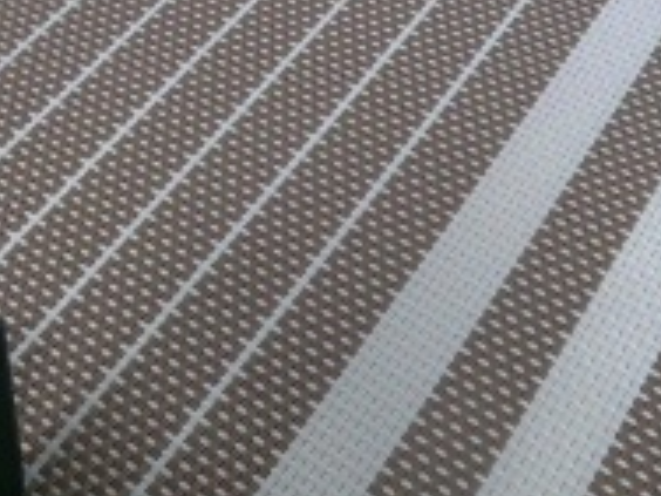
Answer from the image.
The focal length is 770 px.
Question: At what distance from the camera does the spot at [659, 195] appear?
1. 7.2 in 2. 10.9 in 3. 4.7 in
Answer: 3. 4.7 in

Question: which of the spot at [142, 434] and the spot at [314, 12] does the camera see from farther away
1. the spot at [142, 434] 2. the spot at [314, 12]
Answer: 2. the spot at [314, 12]

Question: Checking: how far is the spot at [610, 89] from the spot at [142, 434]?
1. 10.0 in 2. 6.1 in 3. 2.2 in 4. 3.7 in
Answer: 4. 3.7 in

